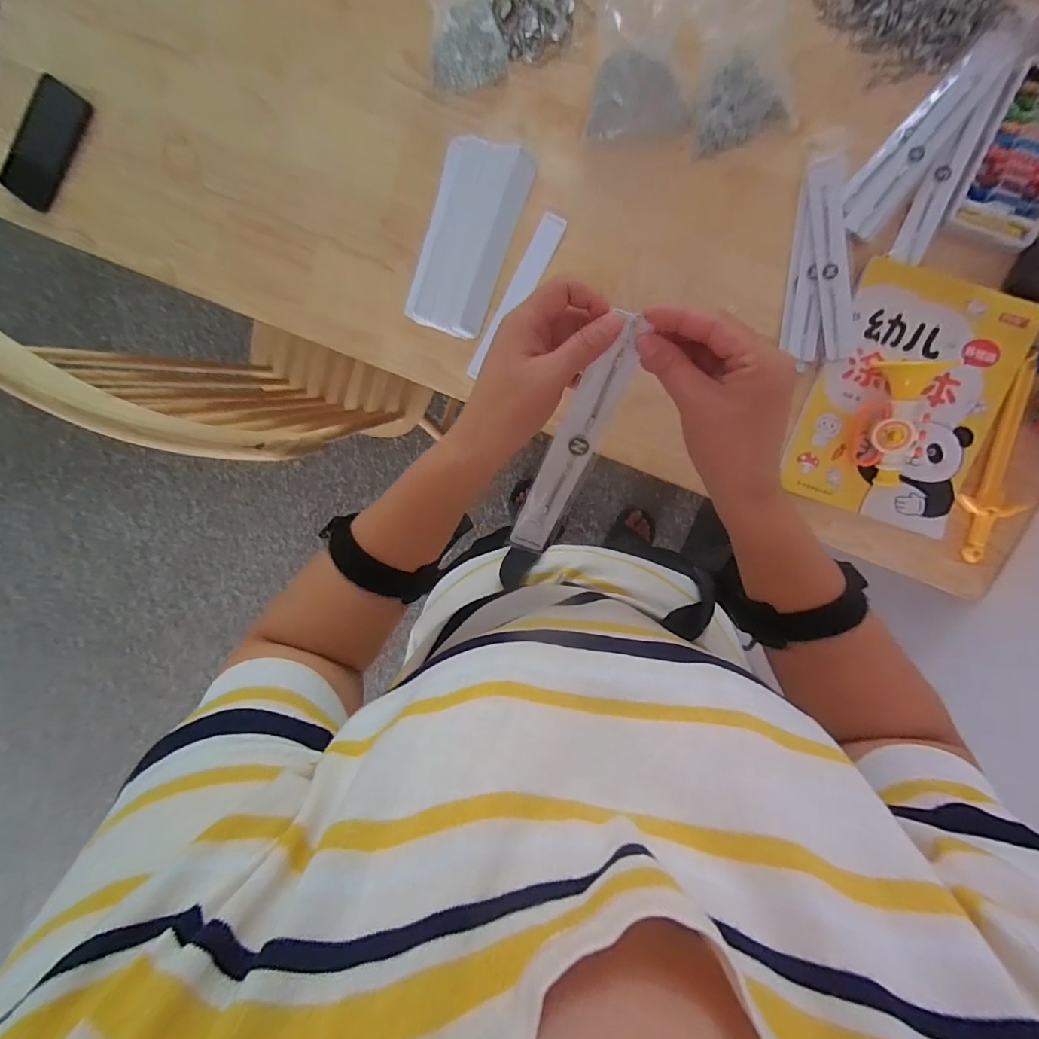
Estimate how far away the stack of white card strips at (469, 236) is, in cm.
54.3
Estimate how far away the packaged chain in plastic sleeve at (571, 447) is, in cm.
35.5
